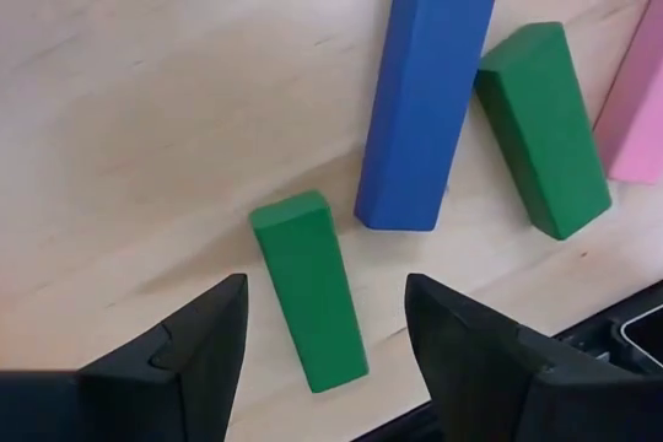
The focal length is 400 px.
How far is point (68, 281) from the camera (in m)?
0.130
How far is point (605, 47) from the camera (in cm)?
13.8
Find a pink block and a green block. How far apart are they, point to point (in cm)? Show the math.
Pink block: at (640, 128), depth: about 13.8 cm
Green block: at (526, 84), depth: about 12.2 cm
Difference across the image: about 5.0 cm
Depth difference = 13.8 - 12.2 = 1.6 cm
Distance = sqrt(difference across the image^2 + depth difference^2) = sqrt(5.0^2 + 1.6^2) = 5.2 cm
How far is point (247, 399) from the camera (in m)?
0.170
